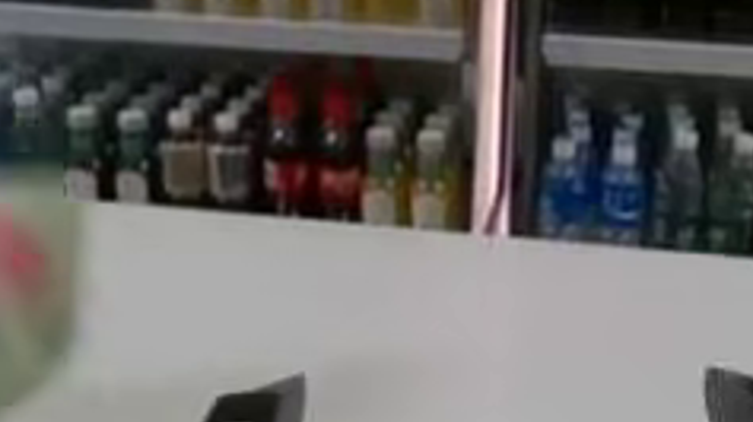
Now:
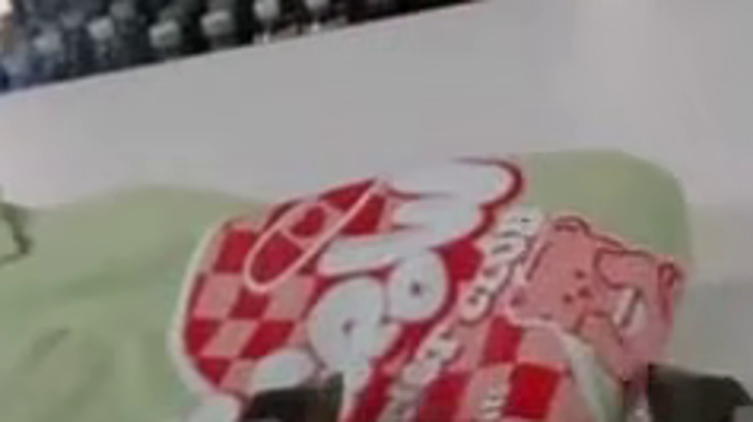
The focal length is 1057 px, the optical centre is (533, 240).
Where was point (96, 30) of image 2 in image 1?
[21, 96]
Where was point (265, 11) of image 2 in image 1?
[178, 121]
